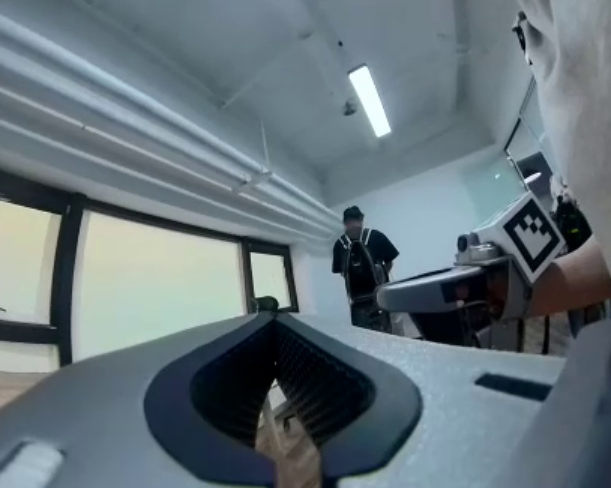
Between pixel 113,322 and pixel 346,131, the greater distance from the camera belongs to pixel 346,131.
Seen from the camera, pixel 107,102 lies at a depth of 2.5ft.
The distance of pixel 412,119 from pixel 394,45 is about 4.8ft.
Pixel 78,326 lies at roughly 3.2ft from the camera.
